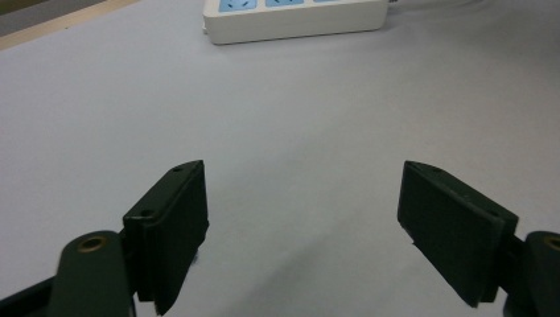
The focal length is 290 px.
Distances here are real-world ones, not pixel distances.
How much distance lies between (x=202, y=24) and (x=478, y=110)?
0.267 metres

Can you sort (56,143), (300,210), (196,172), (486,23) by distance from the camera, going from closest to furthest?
1. (196,172)
2. (300,210)
3. (56,143)
4. (486,23)

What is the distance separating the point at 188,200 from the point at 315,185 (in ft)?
0.335

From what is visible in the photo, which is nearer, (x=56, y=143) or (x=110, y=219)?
(x=110, y=219)

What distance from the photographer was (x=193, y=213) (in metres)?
0.083

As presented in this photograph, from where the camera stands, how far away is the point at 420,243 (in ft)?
0.295

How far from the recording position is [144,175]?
7.26 inches

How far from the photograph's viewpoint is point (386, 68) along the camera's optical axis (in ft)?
0.764

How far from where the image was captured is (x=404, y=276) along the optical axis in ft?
0.445

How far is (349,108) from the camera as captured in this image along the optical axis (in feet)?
0.681

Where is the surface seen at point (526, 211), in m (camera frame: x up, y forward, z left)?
(-0.028, 0.150, -0.130)

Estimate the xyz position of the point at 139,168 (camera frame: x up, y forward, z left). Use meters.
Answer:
(-0.006, 0.188, 0.093)

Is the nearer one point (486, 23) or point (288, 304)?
point (288, 304)

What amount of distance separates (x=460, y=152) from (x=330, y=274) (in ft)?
0.369

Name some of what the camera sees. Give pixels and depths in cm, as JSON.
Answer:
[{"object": "power strip", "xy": [297, 17], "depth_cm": 25.3}]

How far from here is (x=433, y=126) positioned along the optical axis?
19.2cm

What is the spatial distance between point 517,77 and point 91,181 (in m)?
0.312

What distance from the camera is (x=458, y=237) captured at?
0.074 meters
